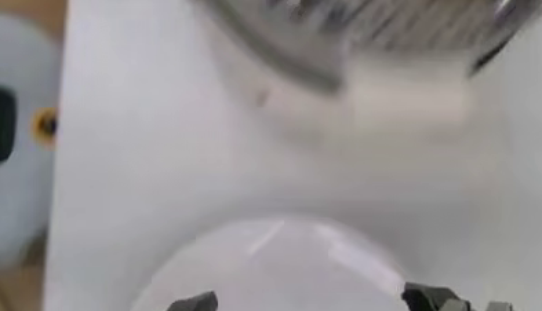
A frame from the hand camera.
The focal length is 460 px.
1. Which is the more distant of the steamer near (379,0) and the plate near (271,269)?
The plate.
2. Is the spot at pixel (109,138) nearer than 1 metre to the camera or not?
Yes.
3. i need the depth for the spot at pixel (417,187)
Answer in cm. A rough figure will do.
50 centimetres.
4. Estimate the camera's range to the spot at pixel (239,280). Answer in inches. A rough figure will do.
17 inches.
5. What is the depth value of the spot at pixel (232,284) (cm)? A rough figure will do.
44 centimetres.
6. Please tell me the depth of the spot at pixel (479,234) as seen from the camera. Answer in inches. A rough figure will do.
19 inches.
